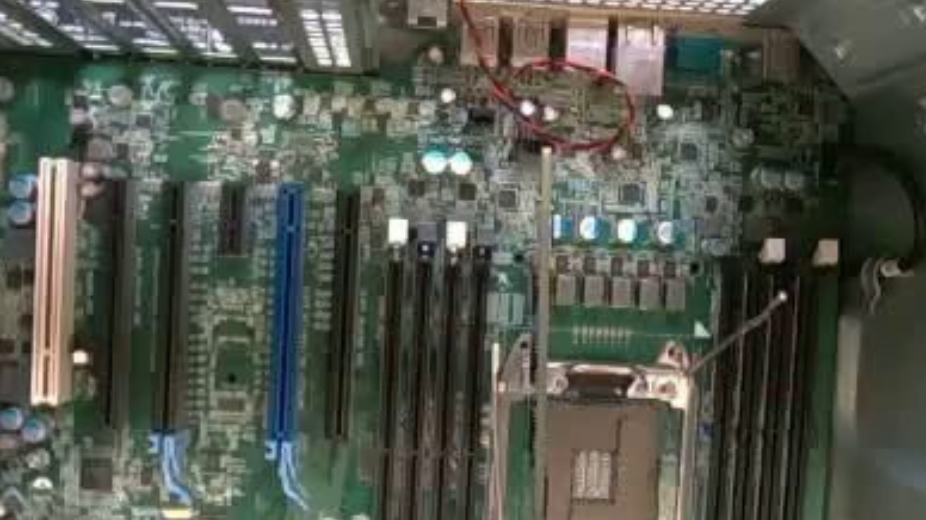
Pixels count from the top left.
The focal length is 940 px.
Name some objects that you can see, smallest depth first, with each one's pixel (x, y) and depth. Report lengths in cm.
black RAM slot: [120, 232]; 32.8 cm
black RAM slot: [232, 194]; 33.2 cm
black RAM slot: [170, 373]; 33.2 cm
blue expansion slot: [289, 242]; 33.3 cm
black RAM slot: [347, 213]; 33.7 cm

